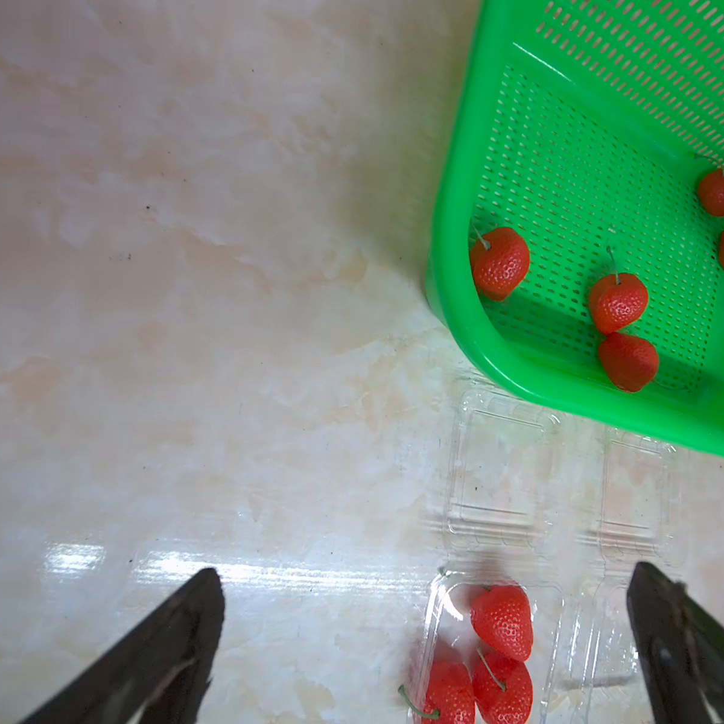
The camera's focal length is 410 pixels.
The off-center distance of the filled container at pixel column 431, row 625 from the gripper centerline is 7 millimeters to the right.
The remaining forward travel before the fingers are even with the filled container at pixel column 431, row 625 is 100 millimeters.
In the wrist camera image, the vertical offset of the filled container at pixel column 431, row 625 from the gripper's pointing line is 180 millimeters down.
